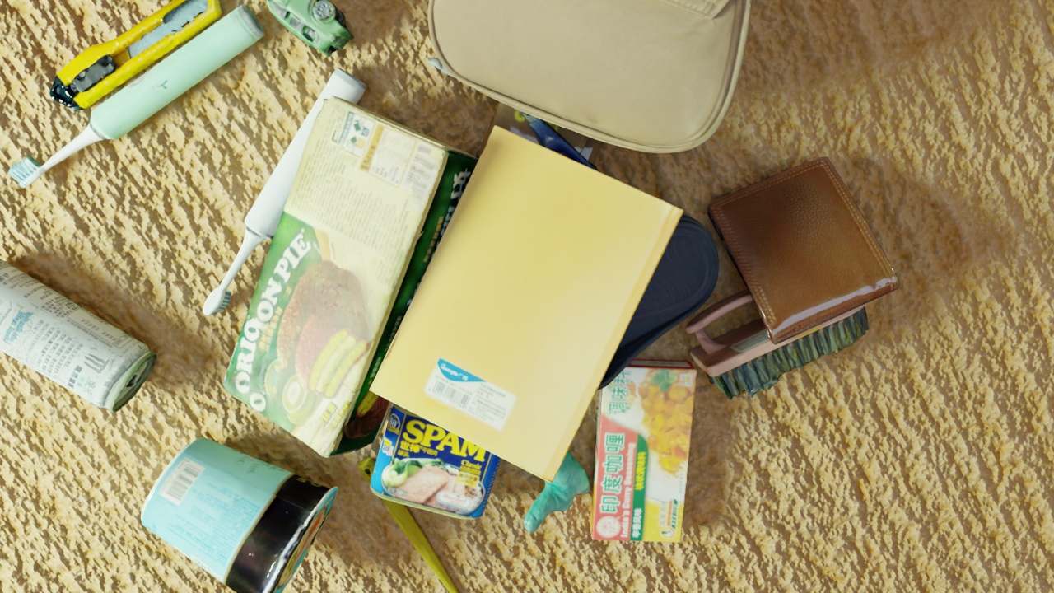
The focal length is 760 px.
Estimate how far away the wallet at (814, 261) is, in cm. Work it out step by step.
Opposite edges: (766, 178), (837, 316)
Physical size parallel to the image plane ≈ 11.9 cm
Size in pixels = sqrt((837 - 766)^2 + (316 - 178)^2) = 155 px
Distance from the camera = focal length * physical size / size in pixels = 760 * 11.9 / 155 = 58.3 cm
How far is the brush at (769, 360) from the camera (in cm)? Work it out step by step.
Opposite edges: (712, 382), (862, 305)
Physical size parallel to the image plane ≈ 13.5 cm
Size in pixels = sqrt((862 - 712)^2 + (382 - 305)^2) = 169 px
Distance from the camera = focal length * physical size / size in pixels = 760 * 13.5 / 169 = 60.7 cm
